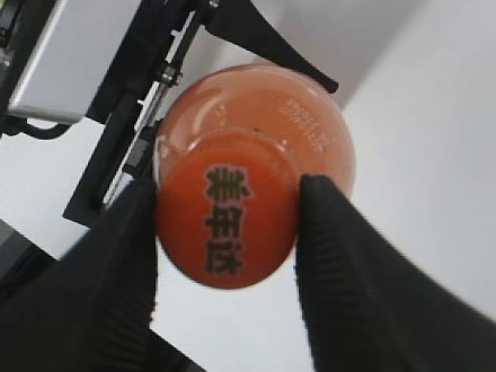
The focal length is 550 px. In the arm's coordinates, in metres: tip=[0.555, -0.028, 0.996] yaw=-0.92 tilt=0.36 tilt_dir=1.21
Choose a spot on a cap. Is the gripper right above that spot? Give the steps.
Cap: at (227, 221)
Spot straight below the gripper: (229, 221)
Gap right in the image ≈ 0.002 m
Gap up in the image ≈ 0.002 m
Image right, in the arm's axes = (cos(yaw), sin(yaw)) = (cos(-0.92), sin(-0.92)) = (0.606, -0.796)
Image up, in the arm's axes = (-sin(yaw), cos(yaw)) = (0.796, 0.606)
Move = gap right × image right + gap up × image up = 0.002 × (0.606, -0.796) + 0.002 × (0.796, 0.606) = (0.003, 0.000) m
New position = tip + move = (0.555, -0.028) + (0.003, 0.000) = (0.558, -0.028) m
Length of the move = √(0.003² + 0.000²) = 0.003 m
Lined up (within 0.02 m)? 0.003 < 0.02, so yes
